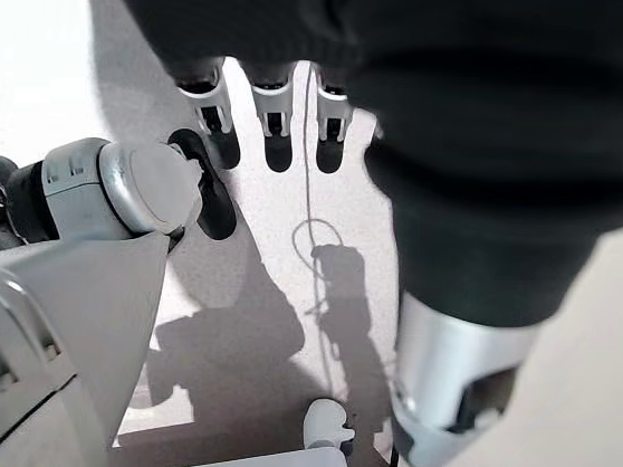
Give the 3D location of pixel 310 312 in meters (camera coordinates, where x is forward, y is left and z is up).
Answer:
(0.680, 0.003, -0.160)

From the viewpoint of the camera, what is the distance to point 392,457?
2.550 feet

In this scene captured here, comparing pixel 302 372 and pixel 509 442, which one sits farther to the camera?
pixel 302 372

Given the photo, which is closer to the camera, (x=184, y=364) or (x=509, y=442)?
(x=509, y=442)

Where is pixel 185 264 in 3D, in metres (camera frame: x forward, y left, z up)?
(0.631, 0.240, -0.058)

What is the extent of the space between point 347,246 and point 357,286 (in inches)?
3.40

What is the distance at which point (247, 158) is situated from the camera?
0.62 meters

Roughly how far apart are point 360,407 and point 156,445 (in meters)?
0.43

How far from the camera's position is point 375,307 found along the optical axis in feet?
2.31

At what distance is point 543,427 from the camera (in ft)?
1.39

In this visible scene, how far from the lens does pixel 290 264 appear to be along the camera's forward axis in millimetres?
663

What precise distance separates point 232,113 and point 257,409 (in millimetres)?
579

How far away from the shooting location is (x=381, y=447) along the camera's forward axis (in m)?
0.74

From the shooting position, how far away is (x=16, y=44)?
1.733ft

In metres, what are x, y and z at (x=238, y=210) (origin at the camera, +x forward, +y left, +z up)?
(0.635, 0.139, 0.042)

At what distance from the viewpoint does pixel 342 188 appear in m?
0.66

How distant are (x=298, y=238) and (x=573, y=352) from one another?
43.4cm

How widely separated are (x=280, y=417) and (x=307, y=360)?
13.9cm

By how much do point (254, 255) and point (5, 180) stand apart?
1.341ft

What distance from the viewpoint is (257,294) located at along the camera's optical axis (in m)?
0.66
